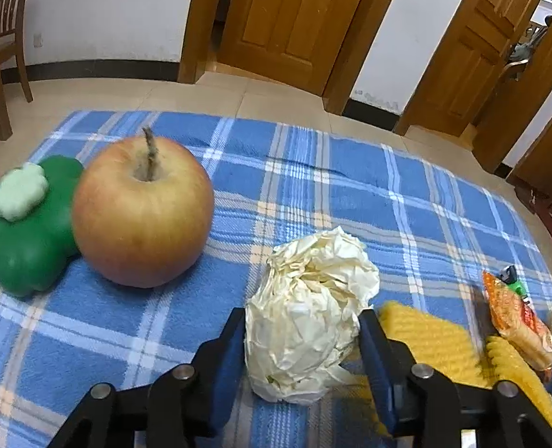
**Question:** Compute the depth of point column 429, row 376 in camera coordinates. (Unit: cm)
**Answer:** 6.5 centimeters

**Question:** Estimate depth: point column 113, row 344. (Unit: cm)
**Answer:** 11.1 centimeters

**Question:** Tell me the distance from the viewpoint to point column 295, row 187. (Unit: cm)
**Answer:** 20.9 centimeters

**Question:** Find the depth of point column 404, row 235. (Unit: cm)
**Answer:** 20.1 centimeters

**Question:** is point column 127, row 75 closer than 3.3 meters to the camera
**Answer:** yep

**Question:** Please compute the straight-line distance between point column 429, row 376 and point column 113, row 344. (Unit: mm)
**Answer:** 127 millimeters

